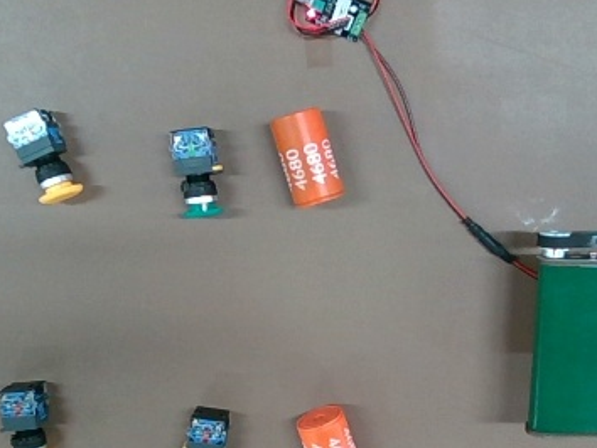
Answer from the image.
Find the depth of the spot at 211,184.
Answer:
~58.6 centimetres
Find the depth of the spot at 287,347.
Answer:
~62.5 centimetres
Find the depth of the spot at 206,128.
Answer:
~57.8 centimetres
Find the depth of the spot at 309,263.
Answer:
~61.2 centimetres
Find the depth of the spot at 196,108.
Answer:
~60.0 centimetres
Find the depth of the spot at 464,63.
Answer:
~57.8 centimetres
